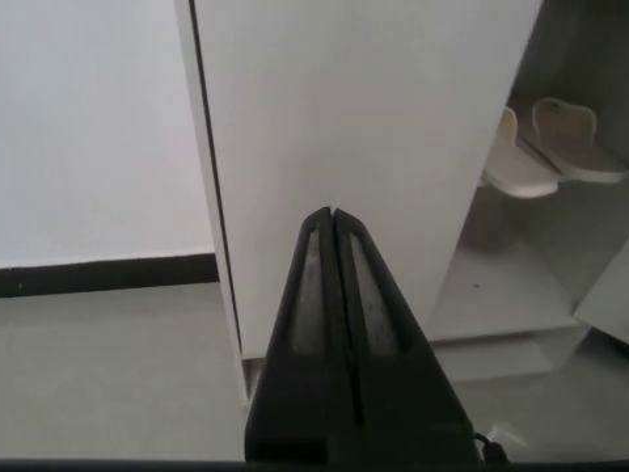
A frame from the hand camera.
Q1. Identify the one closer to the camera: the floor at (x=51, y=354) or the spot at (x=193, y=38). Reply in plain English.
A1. Pretty sure it's the spot at (x=193, y=38).

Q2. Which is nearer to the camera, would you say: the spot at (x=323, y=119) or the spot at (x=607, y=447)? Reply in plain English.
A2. The spot at (x=323, y=119), I think.

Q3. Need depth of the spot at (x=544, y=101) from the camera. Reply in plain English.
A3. Around 526 millimeters.

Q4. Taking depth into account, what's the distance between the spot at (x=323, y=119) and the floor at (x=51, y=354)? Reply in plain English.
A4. It comes to 591 millimeters.

